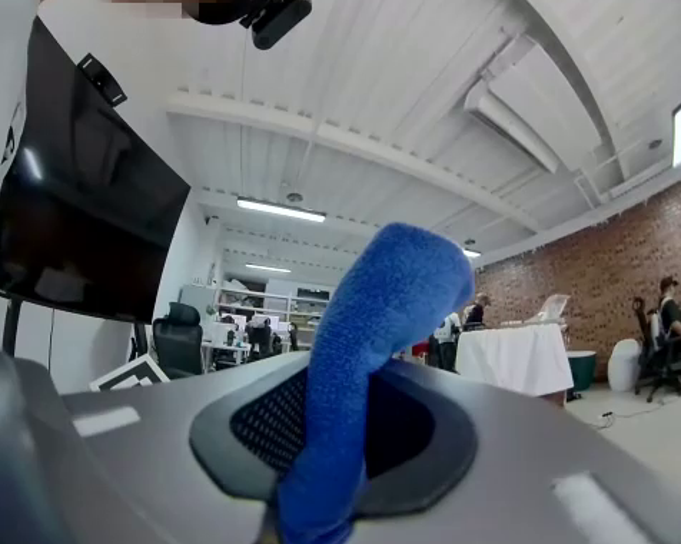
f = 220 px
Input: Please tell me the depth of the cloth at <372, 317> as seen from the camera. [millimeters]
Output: 81 mm
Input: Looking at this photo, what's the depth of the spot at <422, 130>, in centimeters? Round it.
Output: 174 cm
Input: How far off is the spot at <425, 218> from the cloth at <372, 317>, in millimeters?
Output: 3578 mm
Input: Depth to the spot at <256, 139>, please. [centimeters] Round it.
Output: 195 cm
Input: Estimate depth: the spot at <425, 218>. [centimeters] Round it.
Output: 327 cm
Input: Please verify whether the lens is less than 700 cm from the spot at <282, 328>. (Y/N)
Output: Y
